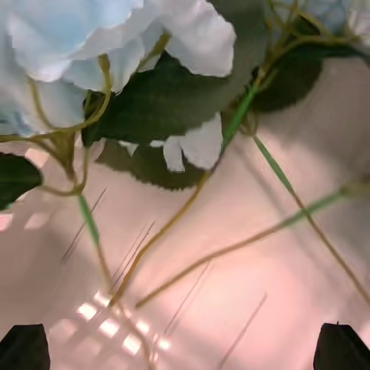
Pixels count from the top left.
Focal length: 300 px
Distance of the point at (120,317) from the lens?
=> 24.9 centimetres from the camera.
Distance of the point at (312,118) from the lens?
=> 23.9 centimetres from the camera.
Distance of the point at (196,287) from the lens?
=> 24.3 centimetres from the camera.
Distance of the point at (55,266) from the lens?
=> 25.6 centimetres from the camera.
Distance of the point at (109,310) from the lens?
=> 25.0 centimetres from the camera.
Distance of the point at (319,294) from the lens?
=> 23.0 centimetres from the camera.
